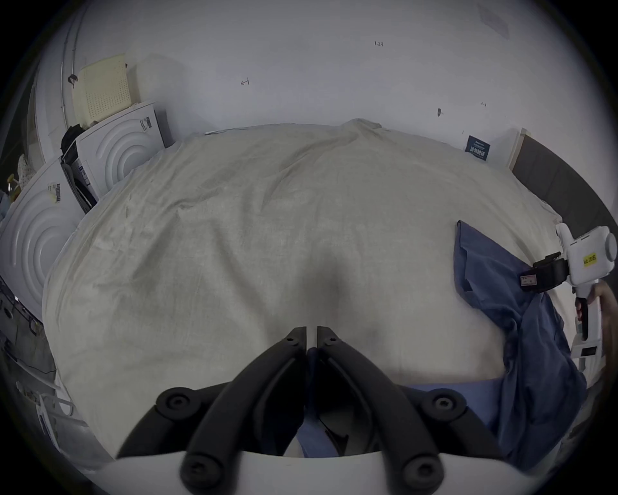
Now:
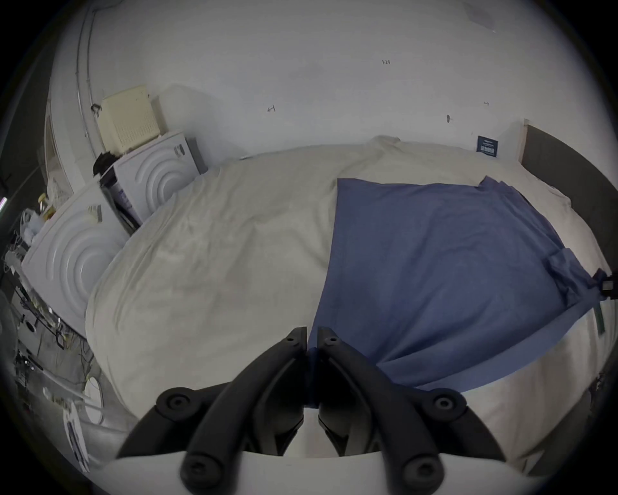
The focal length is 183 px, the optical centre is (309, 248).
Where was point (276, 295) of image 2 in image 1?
[174, 306]
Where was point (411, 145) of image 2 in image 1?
[392, 133]
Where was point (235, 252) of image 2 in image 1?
[151, 243]
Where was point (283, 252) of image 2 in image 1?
[194, 248]
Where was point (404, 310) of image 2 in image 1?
hidden
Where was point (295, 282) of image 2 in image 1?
[196, 291]
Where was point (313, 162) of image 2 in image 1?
[275, 139]
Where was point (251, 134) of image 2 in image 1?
[221, 109]
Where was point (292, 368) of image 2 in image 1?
on the gripper
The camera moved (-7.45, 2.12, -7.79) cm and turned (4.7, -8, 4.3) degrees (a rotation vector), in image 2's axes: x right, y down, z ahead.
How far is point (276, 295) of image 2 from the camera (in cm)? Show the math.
In image 1: (174, 306)
Lens distortion: too large to triangulate
Estimated depth ≈ 25.0 cm
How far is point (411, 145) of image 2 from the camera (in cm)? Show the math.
In image 1: (392, 133)
Lens distortion: too large to triangulate
Estimated depth ≈ 67.1 cm
